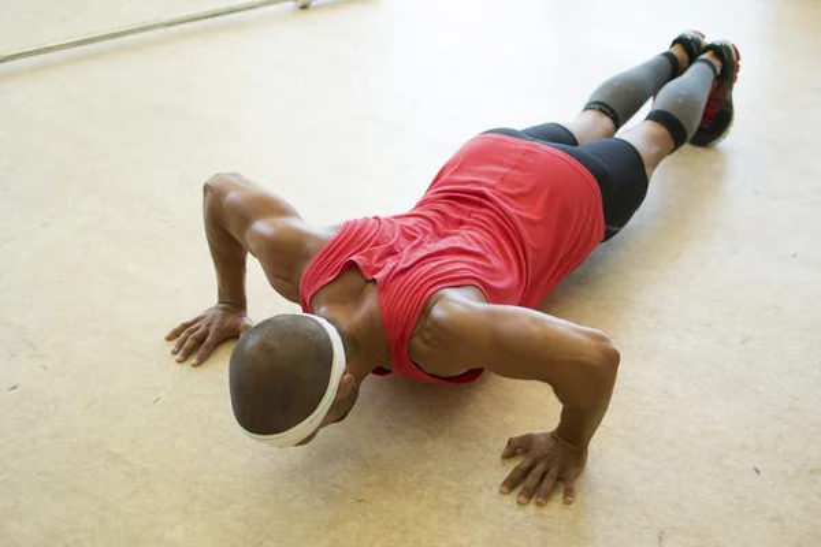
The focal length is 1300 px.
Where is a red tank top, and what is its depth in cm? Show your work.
Location: (470, 238)
Opposite edges: (303, 309), (595, 183)
Apparent size = √((595 - 303)² + (309 - 183)²) = 318 px
True size ≈ 66.8 cm
Distance from the camera = focal length × true size / apparent size = 1300 × 66.8 / 318 = 273.1 cm
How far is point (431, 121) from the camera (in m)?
3.655
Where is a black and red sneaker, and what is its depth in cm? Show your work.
Location: (719, 97)
Opposite edges: (709, 145), (730, 43)
Apparent size = √((730 - 709)² + (145 - 43)²) = 104 px
True size ≈ 27.5 cm
Distance from the camera = focal length × true size / apparent size = 1300 × 27.5 / 104 = 343.8 cm
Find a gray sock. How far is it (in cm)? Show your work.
Location: (632, 88)
Opposite edges: (586, 110), (676, 59)
Apparent size = √((676 - 586)² + (110 - 59)²) = 103 px
True size ≈ 26.1 cm
Distance from the camera = focal length × true size / apparent size = 1300 × 26.1 / 103 = 329.4 cm
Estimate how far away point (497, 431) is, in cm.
261.9
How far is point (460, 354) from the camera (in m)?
2.427
